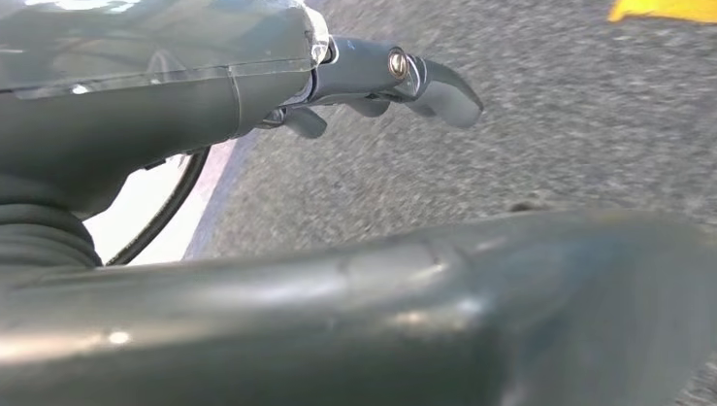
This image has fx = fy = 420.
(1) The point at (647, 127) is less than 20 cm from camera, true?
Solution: no
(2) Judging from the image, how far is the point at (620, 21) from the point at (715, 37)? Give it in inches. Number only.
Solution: 4.2
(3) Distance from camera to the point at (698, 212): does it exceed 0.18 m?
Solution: yes
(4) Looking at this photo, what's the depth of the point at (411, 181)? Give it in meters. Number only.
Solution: 0.731
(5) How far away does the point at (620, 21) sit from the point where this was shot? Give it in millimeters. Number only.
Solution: 522
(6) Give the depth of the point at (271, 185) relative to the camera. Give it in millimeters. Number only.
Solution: 1054
